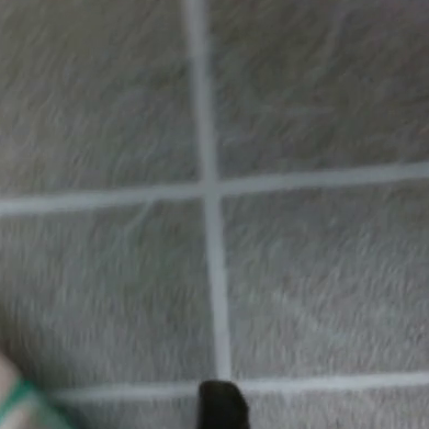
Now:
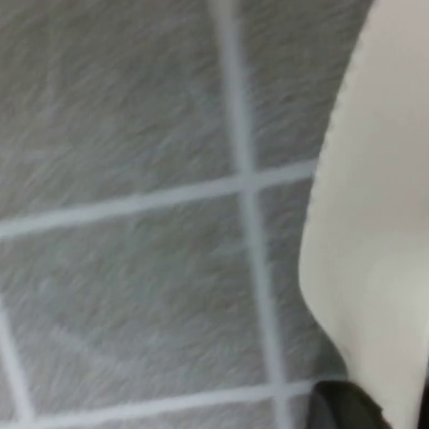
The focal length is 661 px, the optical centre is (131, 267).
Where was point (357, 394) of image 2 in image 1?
on the gripper
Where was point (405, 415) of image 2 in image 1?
out of view
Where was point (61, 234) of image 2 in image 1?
[307, 200]
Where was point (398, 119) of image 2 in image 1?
out of view
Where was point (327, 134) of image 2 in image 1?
out of view
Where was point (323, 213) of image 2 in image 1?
out of view
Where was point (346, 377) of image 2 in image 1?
out of view
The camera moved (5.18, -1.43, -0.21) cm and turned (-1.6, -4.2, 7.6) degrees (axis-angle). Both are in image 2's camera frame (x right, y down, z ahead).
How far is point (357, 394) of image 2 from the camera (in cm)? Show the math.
Same point in image 1: it moves with the camera, so can't triangulate
Depth by eye ≈ 10.6 cm
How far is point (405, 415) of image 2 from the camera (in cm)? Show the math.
Same point in image 1: out of view, so can't triangulate
Depth by eye ≈ 12.5 cm
